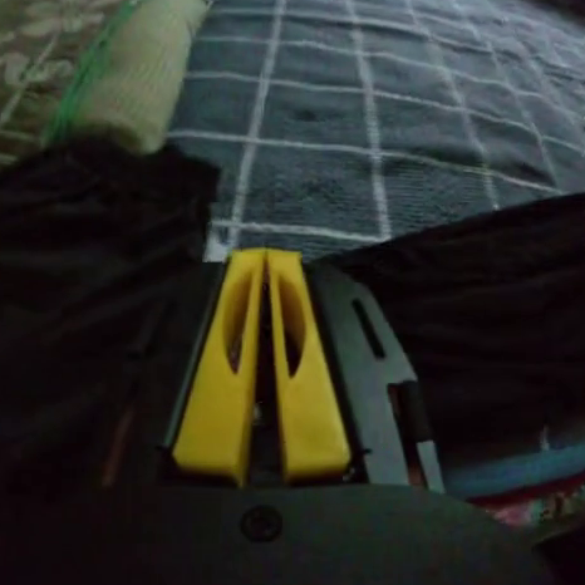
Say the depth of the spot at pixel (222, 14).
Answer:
0.786 m
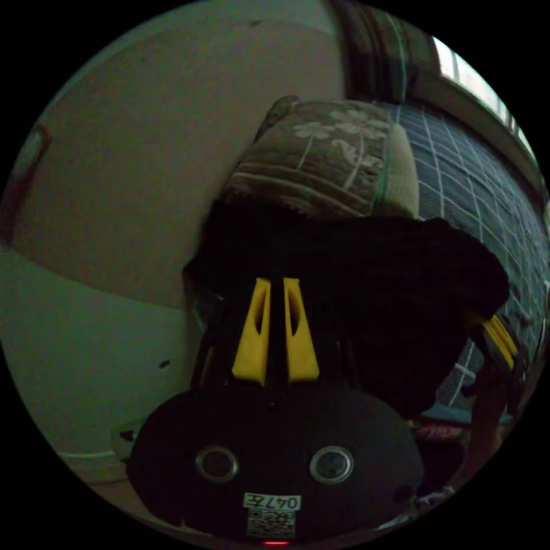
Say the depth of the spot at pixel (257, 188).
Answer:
0.533 m
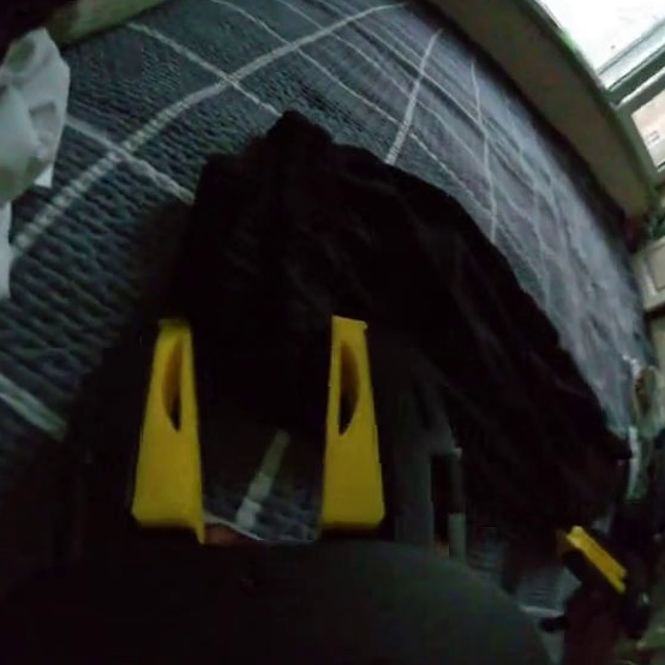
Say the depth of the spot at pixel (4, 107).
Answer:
0.090 m
